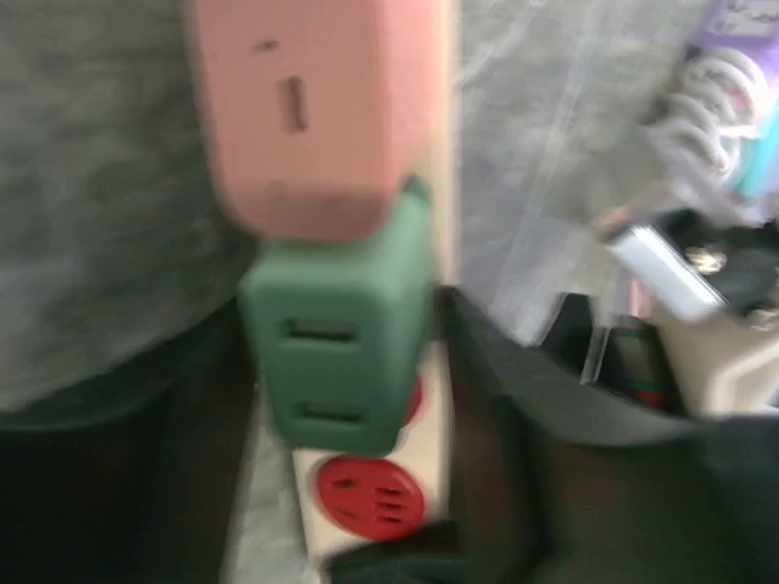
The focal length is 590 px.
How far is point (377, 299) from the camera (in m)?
0.098
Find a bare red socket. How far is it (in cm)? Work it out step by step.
Location: (365, 497)
Opposite edges: (313, 494), (425, 504)
Apparent span = sqrt((425 - 313)^2 + (504 - 494)^2) = 112 px
Actual span: about 3.6 cm
Distance = focal length * actual span / apparent span = 590 * 3.6 / 112 = 19.0 cm
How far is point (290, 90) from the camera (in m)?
0.092
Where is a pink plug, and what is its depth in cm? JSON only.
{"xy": [305, 89], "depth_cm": 9.1}
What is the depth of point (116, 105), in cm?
12.9
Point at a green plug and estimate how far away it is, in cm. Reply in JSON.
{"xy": [342, 329], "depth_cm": 10.2}
